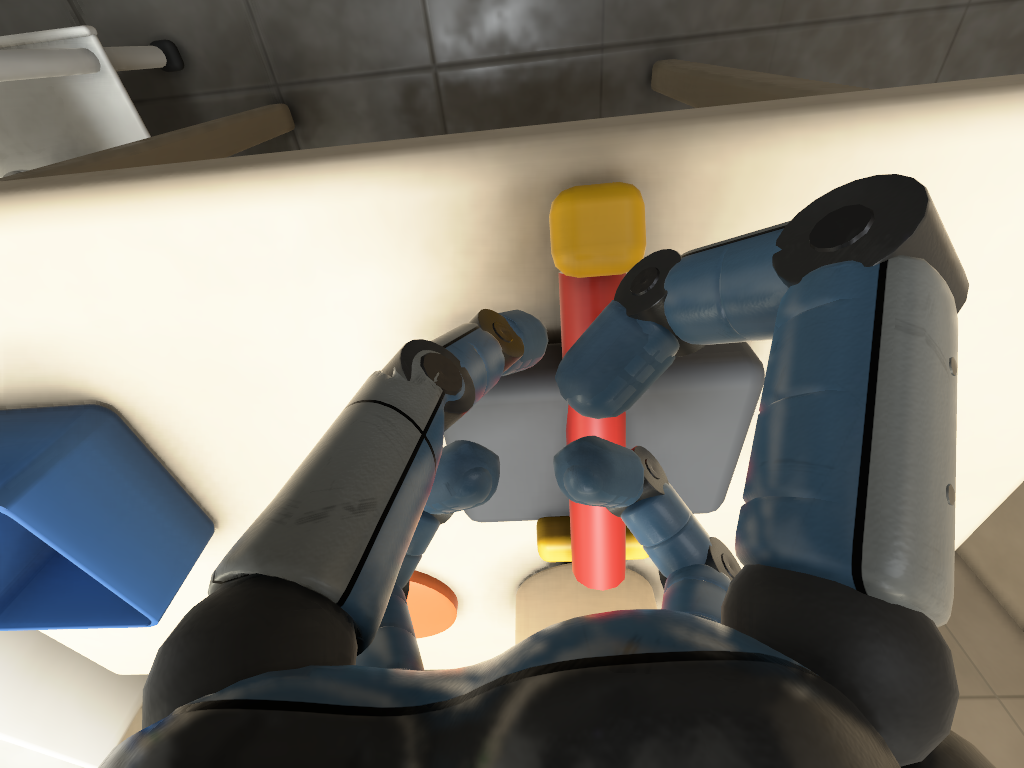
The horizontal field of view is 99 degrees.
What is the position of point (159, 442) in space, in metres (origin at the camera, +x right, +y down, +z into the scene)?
(-0.203, 0.034, 0.251)

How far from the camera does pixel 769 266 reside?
65mm

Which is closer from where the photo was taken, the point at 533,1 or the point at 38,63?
the point at 38,63

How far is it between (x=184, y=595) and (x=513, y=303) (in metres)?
0.391

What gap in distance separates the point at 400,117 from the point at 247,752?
38.99 inches

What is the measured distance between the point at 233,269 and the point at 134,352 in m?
0.079

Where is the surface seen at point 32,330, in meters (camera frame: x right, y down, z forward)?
(-0.225, -0.025, 0.205)

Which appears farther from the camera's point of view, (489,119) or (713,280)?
(489,119)

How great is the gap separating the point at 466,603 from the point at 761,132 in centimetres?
37.0

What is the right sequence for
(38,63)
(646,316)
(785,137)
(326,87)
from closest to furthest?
(646,316), (785,137), (38,63), (326,87)

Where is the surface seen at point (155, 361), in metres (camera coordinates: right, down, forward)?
(-0.175, -0.011, 0.215)

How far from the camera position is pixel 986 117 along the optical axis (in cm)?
14.8

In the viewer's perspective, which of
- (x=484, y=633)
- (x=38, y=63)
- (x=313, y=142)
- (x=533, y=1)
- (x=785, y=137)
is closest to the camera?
(x=785, y=137)

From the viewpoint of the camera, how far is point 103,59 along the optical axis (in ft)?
2.083

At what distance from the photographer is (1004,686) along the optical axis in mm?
1066

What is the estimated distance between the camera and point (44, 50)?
1.869 feet

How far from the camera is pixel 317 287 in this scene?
0.619 feet

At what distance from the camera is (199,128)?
23.76 inches

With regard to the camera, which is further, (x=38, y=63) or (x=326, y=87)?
(x=326, y=87)

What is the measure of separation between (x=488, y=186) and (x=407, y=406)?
11.9 centimetres

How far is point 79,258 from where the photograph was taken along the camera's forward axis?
0.182 metres

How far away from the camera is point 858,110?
0.152 m

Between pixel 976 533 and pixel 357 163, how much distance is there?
6.089ft
